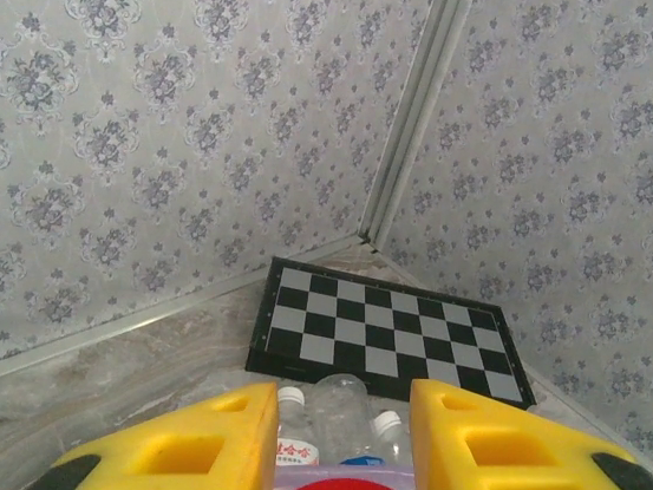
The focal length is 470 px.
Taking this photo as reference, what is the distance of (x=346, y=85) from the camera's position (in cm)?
65.2

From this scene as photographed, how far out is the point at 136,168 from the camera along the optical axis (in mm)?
499

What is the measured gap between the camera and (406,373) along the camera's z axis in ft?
1.835

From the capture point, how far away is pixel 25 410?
460 mm

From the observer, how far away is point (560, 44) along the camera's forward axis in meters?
0.601

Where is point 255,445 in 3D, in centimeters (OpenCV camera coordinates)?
(-1.1, 3.1, 7.3)

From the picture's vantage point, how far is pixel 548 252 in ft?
2.248

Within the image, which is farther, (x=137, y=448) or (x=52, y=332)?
(x=52, y=332)

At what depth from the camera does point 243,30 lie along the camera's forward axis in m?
0.493

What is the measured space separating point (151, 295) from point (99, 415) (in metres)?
0.180

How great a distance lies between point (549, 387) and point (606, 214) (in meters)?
0.283

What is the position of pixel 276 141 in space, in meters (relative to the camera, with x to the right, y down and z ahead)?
(-0.066, -0.139, 0.619)

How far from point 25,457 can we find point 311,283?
36.7 centimetres

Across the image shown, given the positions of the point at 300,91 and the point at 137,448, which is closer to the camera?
the point at 137,448

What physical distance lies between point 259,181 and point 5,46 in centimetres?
32.9

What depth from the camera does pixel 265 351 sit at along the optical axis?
538 mm

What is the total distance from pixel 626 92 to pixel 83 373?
0.721 meters

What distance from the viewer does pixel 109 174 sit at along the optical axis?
0.482 meters

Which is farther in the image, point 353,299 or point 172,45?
point 353,299

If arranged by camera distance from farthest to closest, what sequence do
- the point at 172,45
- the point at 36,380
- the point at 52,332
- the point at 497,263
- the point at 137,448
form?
the point at 497,263, the point at 52,332, the point at 36,380, the point at 172,45, the point at 137,448

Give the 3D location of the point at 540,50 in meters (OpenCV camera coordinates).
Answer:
(0.293, -0.267, 0.619)

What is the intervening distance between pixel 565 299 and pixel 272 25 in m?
0.558

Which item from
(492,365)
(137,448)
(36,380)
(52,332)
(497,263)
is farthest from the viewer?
(497,263)
